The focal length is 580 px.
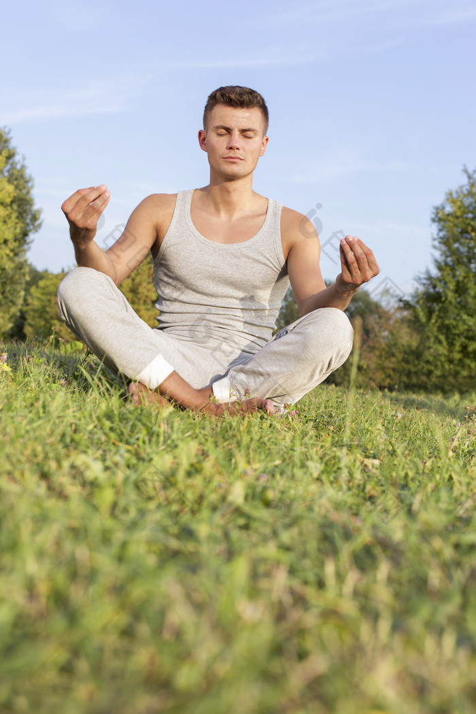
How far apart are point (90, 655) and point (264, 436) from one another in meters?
1.56

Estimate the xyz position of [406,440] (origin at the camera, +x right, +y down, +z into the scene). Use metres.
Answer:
(0.84, 0.42, 2.89)

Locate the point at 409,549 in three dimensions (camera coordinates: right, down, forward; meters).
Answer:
(0.39, 0.44, 1.32)

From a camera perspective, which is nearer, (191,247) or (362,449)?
(362,449)

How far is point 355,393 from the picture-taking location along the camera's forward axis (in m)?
5.10

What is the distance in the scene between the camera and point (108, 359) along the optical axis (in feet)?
9.96

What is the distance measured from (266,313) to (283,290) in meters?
0.33

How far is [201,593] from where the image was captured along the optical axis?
1.07 meters

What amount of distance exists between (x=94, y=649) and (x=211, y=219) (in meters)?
3.41

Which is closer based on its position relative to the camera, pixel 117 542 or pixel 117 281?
pixel 117 542

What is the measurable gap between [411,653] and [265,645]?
25 centimetres

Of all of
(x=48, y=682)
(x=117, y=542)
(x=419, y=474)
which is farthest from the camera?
(x=419, y=474)

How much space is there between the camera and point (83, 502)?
1392 mm

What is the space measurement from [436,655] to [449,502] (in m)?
0.86

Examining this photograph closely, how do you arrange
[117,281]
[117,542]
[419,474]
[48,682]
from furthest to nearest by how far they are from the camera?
[117,281]
[419,474]
[117,542]
[48,682]

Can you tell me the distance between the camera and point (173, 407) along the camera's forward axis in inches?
102

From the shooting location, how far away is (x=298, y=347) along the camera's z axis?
309 cm

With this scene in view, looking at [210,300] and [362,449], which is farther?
[210,300]

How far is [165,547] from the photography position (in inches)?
49.9

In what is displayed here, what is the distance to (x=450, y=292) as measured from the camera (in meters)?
15.1

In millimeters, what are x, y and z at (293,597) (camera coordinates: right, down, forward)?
(110, 477, 1146)

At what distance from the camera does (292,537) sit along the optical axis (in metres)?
1.33

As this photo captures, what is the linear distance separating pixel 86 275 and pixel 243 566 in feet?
7.50
